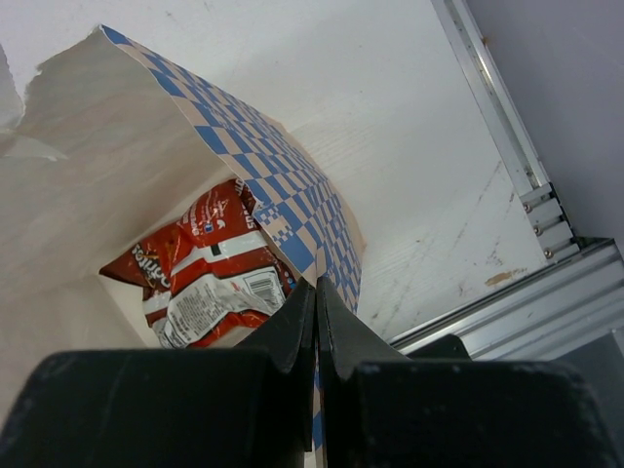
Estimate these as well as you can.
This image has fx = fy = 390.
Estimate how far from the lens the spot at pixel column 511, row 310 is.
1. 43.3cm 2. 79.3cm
1
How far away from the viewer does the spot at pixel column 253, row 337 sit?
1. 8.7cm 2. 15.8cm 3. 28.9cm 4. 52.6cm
1
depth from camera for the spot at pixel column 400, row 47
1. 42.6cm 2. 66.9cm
1
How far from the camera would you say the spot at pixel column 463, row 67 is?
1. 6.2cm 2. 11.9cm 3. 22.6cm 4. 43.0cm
4
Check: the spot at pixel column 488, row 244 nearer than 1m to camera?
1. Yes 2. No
1
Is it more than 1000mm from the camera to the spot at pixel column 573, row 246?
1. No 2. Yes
1
